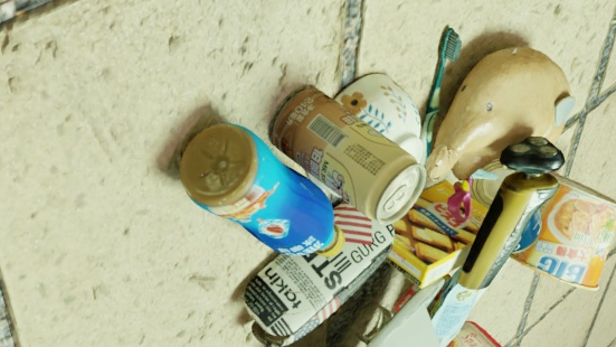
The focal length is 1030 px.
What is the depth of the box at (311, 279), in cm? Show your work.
Edges: (255, 336), (390, 223)
Real size: about 16.3 cm
Size in the image = sqrt((390 - 255)^2 + (336 - 223)^2) = 176 px
Distance = focal length * real size / size in the image = 1030 * 16.3 / 176 = 95.4 cm
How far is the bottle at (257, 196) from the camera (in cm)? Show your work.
Edges: (186, 145), (336, 237)
Real size: about 13.9 cm
Size in the image = sqrt((336 - 186)^2 + (237 - 145)^2) = 176 px
Distance = focal length * real size / size in the image = 1030 * 13.9 / 176 = 81.3 cm
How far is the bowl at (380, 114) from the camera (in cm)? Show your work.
Edges: (342, 88), (427, 155)
Real size: about 9.3 cm
Size in the image = sqrt((427 - 342)^2 + (155 - 88)^2) = 108 px
Distance = focal length * real size / size in the image = 1030 * 9.3 / 108 = 88.7 cm
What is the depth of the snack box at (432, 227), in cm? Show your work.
Edges: (470, 190), (399, 269)
Real size: about 10.9 cm
Size in the image = sqrt((470 - 399)^2 + (269 - 190)^2) = 106 px
Distance = focal length * real size / size in the image = 1030 * 10.9 / 106 = 105.9 cm
